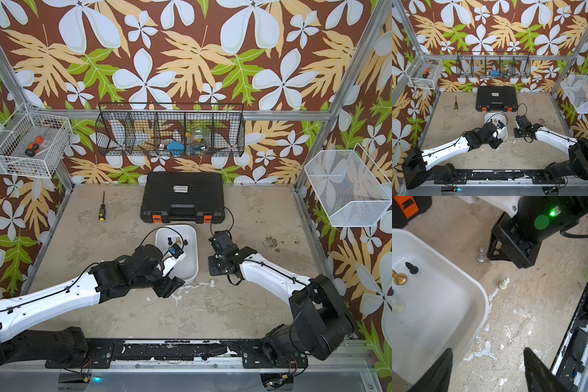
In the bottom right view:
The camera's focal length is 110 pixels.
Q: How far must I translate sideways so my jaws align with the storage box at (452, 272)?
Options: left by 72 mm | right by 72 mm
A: left by 72 mm
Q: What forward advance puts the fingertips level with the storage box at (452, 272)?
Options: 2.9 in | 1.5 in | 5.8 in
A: 5.8 in
